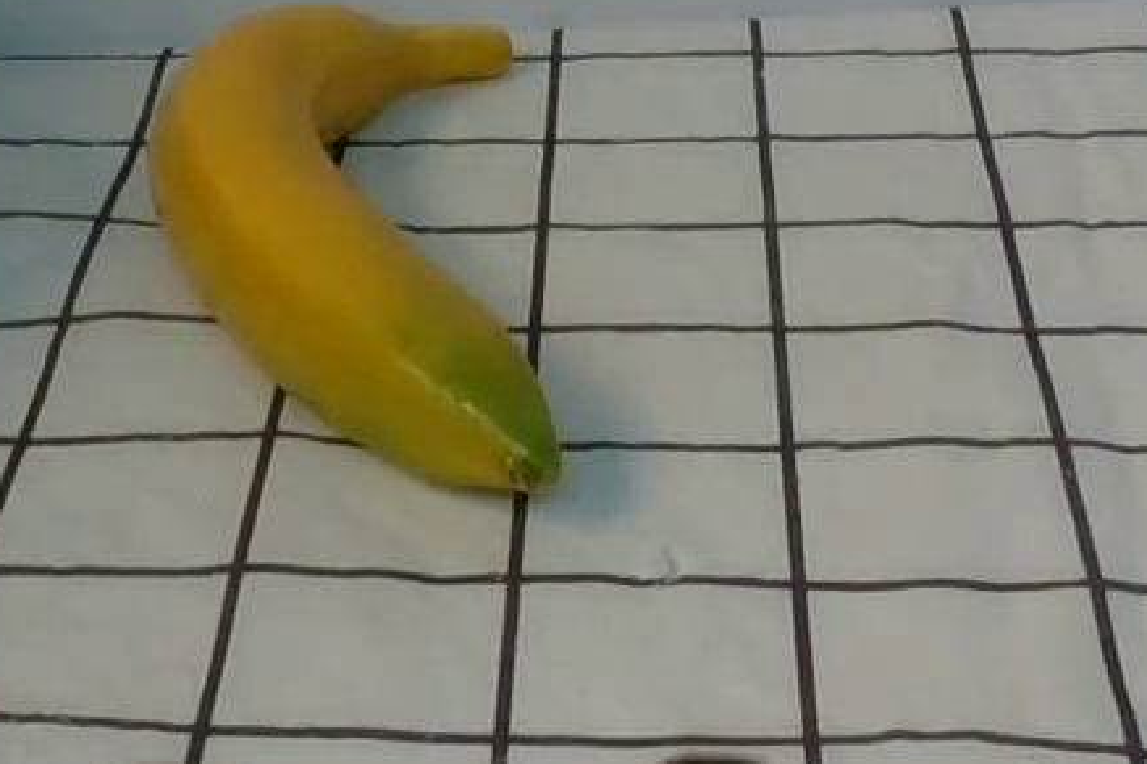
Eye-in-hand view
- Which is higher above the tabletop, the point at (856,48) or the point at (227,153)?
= point at (227,153)
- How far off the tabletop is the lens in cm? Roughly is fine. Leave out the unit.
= 25
